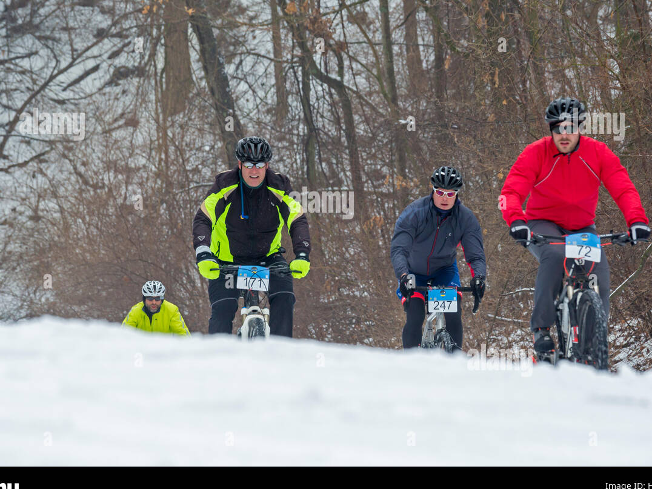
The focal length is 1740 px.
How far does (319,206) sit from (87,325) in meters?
24.1

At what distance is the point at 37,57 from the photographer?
5290 cm

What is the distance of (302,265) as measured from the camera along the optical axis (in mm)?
11392

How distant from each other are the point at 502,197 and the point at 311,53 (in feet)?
87.2

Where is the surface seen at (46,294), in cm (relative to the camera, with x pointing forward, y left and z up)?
(3937, 632, -114)

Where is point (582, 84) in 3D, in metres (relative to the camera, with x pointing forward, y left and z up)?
(21.85, -3.22, 2.01)

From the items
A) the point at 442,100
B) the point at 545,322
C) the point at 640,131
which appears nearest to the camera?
the point at 545,322

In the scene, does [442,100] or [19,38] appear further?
[19,38]

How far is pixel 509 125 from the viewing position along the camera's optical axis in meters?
24.8

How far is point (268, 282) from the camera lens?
11.6 m

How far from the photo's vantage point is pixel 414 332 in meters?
12.4

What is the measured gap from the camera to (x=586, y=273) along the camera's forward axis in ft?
33.4

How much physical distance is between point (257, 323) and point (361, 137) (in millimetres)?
25498

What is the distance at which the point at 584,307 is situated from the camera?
32.1 feet

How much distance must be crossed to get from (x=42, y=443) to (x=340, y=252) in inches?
1028

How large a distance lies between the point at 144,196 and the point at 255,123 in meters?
3.37

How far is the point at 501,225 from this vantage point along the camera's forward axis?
23.0 metres

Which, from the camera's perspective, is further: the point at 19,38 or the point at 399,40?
the point at 19,38

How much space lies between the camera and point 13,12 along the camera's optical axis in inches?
2117

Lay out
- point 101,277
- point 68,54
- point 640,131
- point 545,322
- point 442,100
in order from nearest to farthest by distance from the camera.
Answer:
point 545,322
point 640,131
point 442,100
point 101,277
point 68,54

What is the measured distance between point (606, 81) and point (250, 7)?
58.6ft

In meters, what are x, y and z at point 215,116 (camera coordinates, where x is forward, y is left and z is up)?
(38.75, 2.47, 2.87)

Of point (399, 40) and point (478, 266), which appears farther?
point (399, 40)
